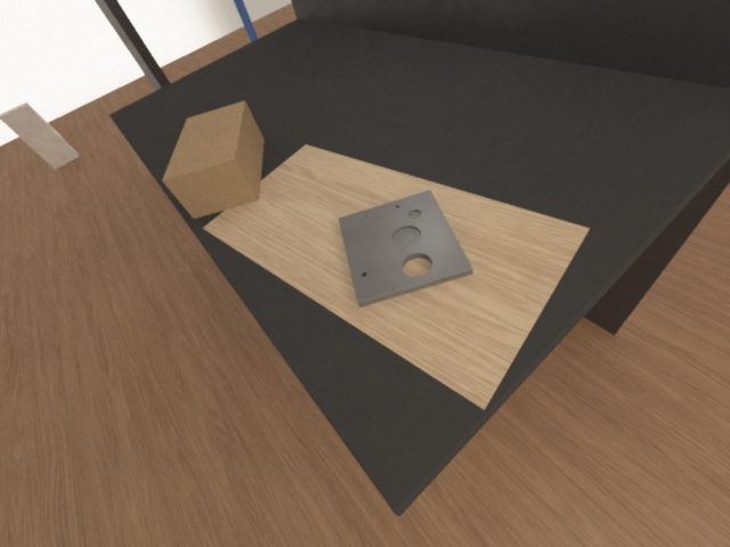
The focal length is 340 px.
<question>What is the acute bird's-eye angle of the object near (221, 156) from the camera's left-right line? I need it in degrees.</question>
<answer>81 deg</answer>
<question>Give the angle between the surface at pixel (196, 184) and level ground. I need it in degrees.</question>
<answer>90 deg</answer>
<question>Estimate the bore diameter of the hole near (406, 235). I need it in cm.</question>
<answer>3.7 cm</answer>
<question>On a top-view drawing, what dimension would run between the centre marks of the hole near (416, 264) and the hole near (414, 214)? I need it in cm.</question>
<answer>8.7 cm</answer>
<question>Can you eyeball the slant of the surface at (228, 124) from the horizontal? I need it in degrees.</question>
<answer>0 deg</answer>
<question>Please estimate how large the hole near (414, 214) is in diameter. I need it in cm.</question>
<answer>1.8 cm</answer>
